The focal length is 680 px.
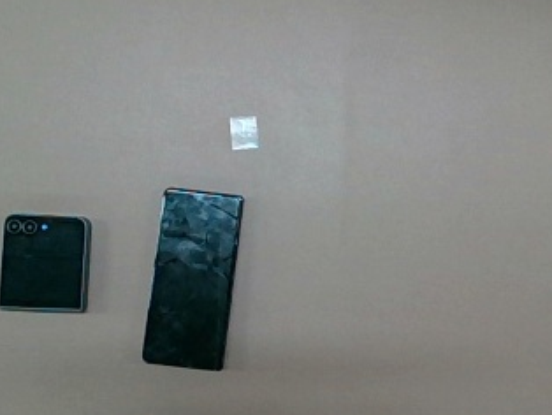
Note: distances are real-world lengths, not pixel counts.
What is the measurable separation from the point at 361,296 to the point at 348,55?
0.730 ft

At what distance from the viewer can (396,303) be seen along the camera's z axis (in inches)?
24.63

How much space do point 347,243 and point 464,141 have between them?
14.6 centimetres

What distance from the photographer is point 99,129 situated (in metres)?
0.62

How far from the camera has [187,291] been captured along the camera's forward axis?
620mm

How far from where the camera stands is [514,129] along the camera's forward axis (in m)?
0.62

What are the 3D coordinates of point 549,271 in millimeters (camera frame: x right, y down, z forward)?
(258, 61, 626)

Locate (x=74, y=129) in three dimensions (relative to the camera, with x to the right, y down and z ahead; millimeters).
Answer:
(-179, -71, 625)

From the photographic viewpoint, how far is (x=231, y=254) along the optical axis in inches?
24.33

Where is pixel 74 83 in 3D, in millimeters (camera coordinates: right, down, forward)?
(-180, -112, 624)

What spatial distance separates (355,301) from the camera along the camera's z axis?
2.052 ft

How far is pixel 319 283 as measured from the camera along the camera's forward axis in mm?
626

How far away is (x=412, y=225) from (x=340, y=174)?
82mm

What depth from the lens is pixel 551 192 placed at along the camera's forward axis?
626 mm

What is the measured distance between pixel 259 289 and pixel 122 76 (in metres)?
0.23

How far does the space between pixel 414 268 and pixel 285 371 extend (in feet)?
0.49

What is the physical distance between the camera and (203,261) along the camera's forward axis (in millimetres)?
619

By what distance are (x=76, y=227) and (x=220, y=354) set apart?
16.9 cm
